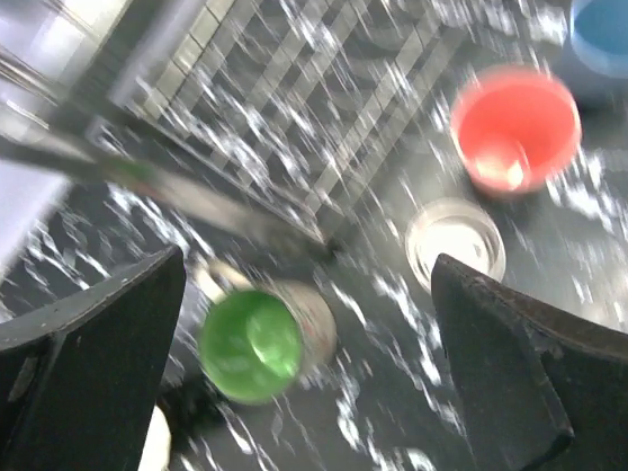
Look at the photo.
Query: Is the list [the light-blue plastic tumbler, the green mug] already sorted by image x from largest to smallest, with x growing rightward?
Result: yes
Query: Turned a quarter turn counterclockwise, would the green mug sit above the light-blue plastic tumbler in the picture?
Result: no
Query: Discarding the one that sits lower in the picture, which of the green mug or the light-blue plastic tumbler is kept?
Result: the light-blue plastic tumbler
